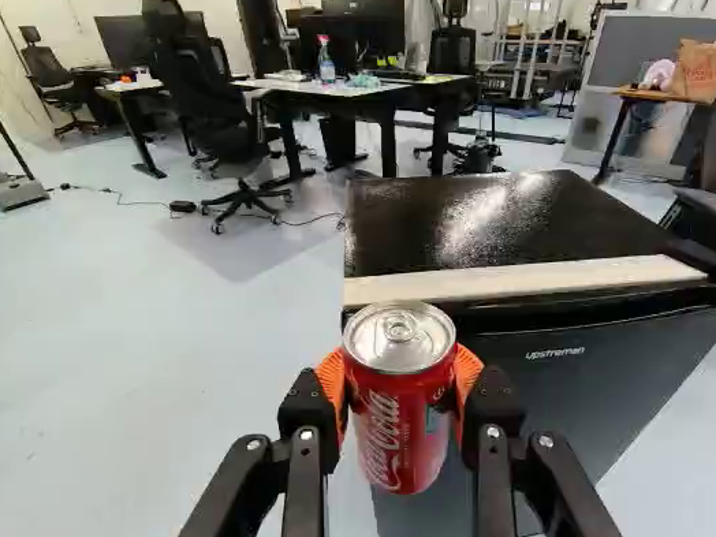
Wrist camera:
From where this photo was taken, how far away is point (682, 362)?
[1] 0.8 feet
[2] 1.2 feet
-> [2] 1.2 feet
Distance, the pale strip at pixel (526, 280) to the red can at pixel (395, 429)?
[1] 0.3 feet
[2] 0.5 feet
[3] 0.9 feet
-> [3] 0.9 feet
Is it more than 0.3 feet from the camera to the red can at pixel (395, 429)?
[1] Yes
[2] No
-> [1] Yes
Which one is farther, camera-wise: point (372, 34) or the pale strip at pixel (526, 280)?
[1] the pale strip at pixel (526, 280)
[2] point (372, 34)
-> [2] point (372, 34)
If I'm looking through this camera, how far away is point (398, 342)?
[1] 0.3 feet
[2] 0.5 feet
-> [2] 0.5 feet
How far apart, point to point, are point (638, 97) and point (596, 67)?
[1] 2.1 feet
[2] 1.1 feet
-> [1] 2.1 feet
